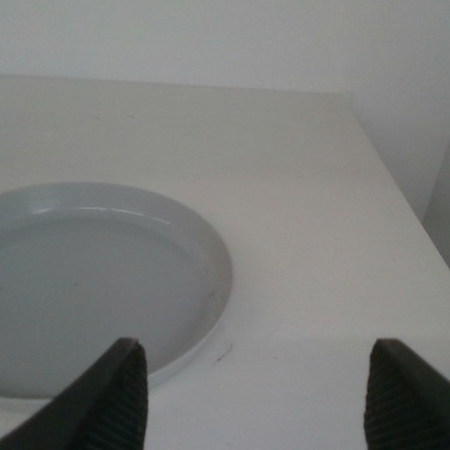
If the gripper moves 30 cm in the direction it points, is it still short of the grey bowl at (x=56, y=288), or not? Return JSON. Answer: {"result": false}
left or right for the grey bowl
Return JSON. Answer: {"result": "left"}
